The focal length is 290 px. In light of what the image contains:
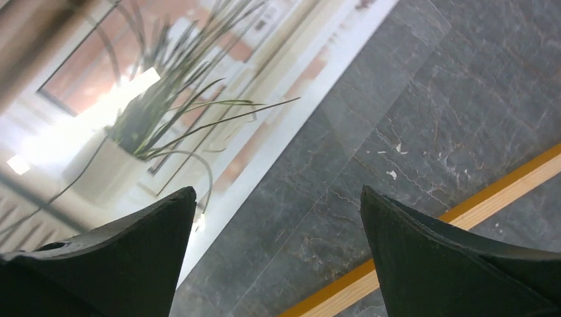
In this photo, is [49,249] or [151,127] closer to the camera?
[49,249]

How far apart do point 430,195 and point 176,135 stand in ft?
0.750

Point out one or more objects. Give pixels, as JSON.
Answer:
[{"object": "clear pane", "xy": [358, 119]}]

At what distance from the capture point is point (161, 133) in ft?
0.718

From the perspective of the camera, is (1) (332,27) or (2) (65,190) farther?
(1) (332,27)

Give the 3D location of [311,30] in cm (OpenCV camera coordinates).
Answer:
(2.7, -11.1, 24.3)

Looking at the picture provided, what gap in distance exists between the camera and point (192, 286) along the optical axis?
0.743 feet

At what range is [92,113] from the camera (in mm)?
209

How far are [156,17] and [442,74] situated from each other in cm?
25.7

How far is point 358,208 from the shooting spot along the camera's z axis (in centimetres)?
25.1

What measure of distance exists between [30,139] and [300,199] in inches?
8.08

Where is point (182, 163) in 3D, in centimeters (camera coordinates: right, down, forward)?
(-7.5, 0.3, 22.3)

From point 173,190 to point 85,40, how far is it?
12.7 cm

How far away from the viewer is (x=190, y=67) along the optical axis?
22.2 cm

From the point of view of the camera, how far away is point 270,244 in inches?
9.36

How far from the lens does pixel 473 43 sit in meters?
0.277

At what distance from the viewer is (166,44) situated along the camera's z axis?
218 millimetres

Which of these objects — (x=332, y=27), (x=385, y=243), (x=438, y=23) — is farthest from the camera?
(x=438, y=23)
